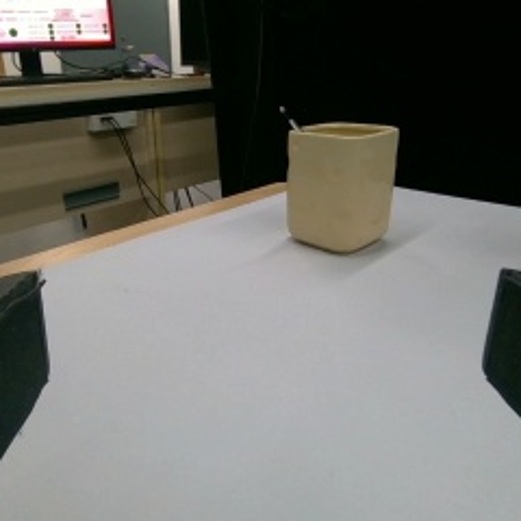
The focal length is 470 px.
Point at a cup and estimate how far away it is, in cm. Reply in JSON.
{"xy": [341, 153], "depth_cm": 40.1}
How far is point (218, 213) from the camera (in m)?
0.580
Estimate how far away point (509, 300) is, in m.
0.087
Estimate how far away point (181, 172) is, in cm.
176.4
